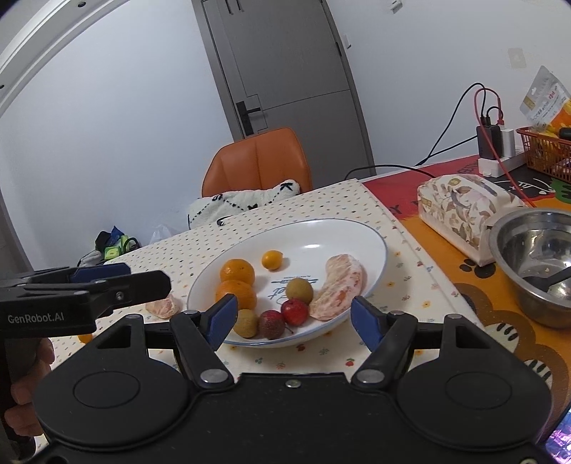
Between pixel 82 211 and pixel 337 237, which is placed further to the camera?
pixel 82 211

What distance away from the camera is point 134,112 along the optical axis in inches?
59.61

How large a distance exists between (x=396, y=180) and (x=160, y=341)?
53.4 cm

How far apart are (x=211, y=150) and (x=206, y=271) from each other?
5.220 feet

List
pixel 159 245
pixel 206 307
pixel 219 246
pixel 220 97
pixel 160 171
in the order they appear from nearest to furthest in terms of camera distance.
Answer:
pixel 206 307, pixel 219 246, pixel 159 245, pixel 220 97, pixel 160 171

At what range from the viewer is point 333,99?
1616 mm

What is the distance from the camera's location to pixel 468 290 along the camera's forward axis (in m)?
0.205

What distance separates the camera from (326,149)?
175.0cm

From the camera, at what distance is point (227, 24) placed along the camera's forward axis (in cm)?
133.8

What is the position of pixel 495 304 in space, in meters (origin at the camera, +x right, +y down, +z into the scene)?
(0.175, 0.059, 0.176)

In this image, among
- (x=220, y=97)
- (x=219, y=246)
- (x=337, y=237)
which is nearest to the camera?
(x=337, y=237)

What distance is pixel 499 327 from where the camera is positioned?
0.155 metres

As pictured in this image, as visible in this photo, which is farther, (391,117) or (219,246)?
(391,117)

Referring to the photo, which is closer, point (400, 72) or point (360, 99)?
point (400, 72)

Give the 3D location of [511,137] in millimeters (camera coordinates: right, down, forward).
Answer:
(437, -197, 371)

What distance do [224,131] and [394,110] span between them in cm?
108.8

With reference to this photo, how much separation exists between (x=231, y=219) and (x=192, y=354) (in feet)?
1.795

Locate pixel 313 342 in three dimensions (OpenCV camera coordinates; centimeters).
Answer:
(1.7, 9.0, 21.2)

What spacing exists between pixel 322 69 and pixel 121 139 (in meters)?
1.516

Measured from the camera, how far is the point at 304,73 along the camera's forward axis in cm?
153.2

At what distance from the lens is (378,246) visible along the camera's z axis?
0.250m

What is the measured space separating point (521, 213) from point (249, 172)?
3.197 feet

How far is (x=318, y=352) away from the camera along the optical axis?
0.661 ft
